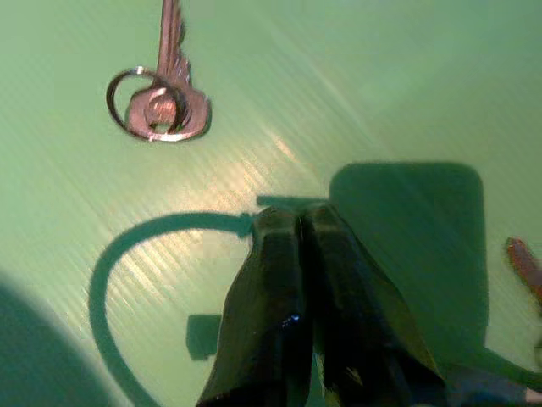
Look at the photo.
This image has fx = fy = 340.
Query: What's the range from the camera to the point at (182, 168)?
Result: 4.8 in.
Query: Please verify whether the lens is less than 10 in from the point at (490, 98).
Result: Yes.
Query: Is the point at (104, 25) less than 8 in out from the lens?
Result: Yes.
Query: How far off is the point at (296, 113) from the point at (240, 29)?
Result: 1.4 in.
Query: Work out how far the point at (240, 29) is from the camera's viewpoint.
Result: 4.8 in.
Query: Depth estimate for the point at (3, 291), please.
Result: 4.7 in.
Query: What's the distance to the point at (296, 113) from the camera position?
Result: 4.8 in.
